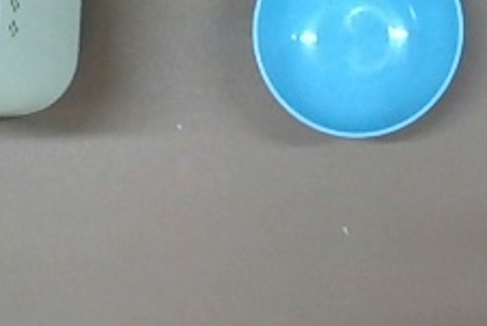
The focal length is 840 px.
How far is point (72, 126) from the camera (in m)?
0.602
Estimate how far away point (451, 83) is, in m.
0.597
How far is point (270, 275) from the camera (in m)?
0.614
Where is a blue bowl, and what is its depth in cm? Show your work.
Location: (358, 9)
Edge pixels: (255, 30), (462, 30)
Span in pixels = 462 - 255 = 207 px
Actual span: about 13.7 cm
Distance from the camera = focal length * actual span / span in pixels = 840 * 13.7 / 207 = 55.6 cm
